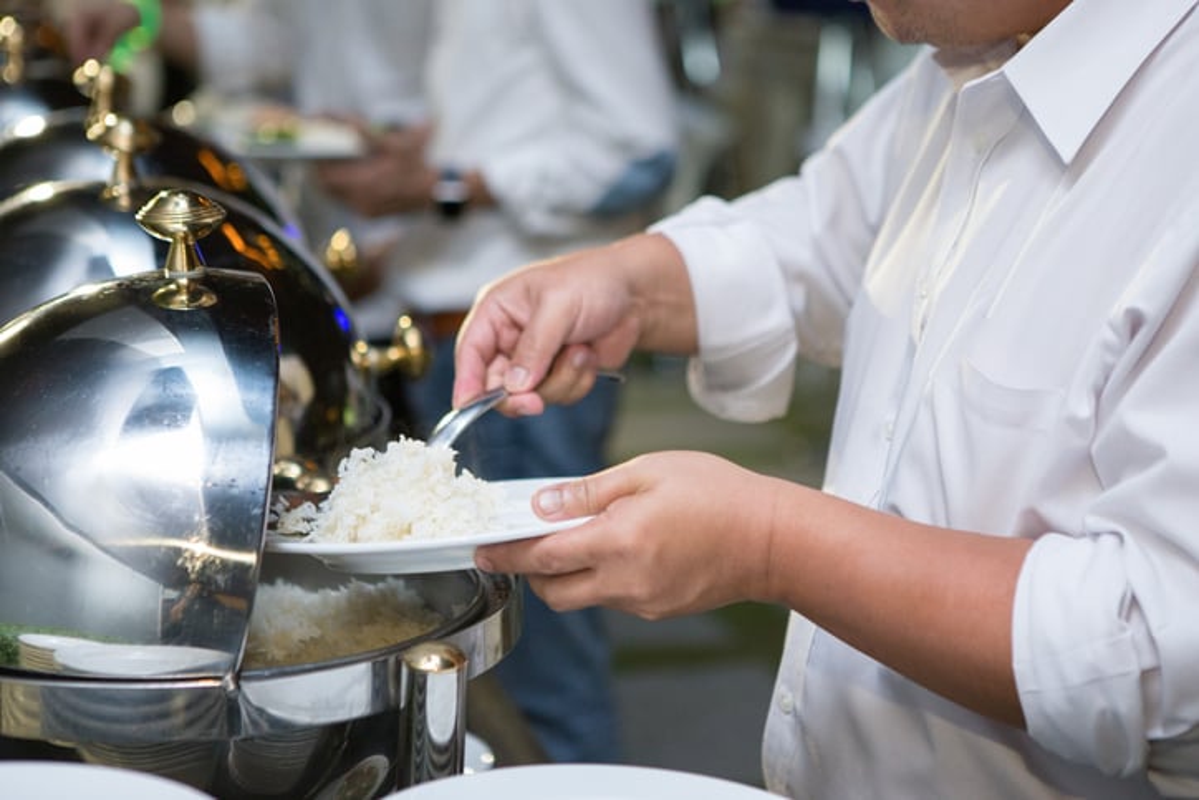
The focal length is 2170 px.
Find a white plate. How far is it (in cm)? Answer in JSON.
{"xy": [433, 547], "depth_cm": 141.8}
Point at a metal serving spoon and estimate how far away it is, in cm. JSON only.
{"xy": [482, 408], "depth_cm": 173.0}
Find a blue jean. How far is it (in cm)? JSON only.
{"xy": [548, 636], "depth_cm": 292.3}
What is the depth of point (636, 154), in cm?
299.3
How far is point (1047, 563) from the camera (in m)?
1.431
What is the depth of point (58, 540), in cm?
135.4
